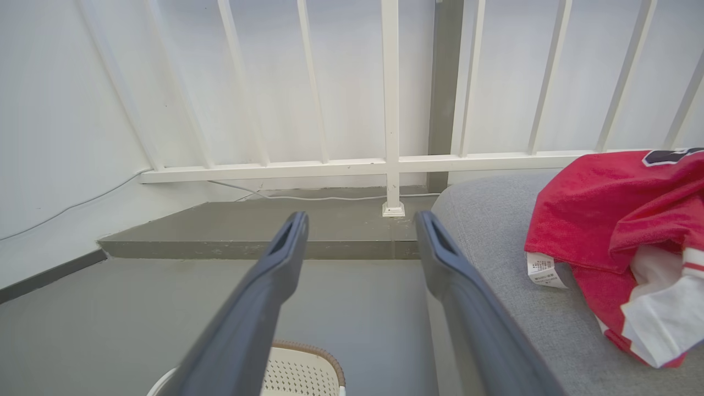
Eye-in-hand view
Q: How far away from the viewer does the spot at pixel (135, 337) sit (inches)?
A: 25.5
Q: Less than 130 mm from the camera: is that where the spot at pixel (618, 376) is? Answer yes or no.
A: no
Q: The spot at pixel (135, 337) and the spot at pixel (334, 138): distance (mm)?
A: 836
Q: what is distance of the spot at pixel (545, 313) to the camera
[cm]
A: 25.4
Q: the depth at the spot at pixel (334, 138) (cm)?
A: 102.7
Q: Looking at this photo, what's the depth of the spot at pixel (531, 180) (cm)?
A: 45.1
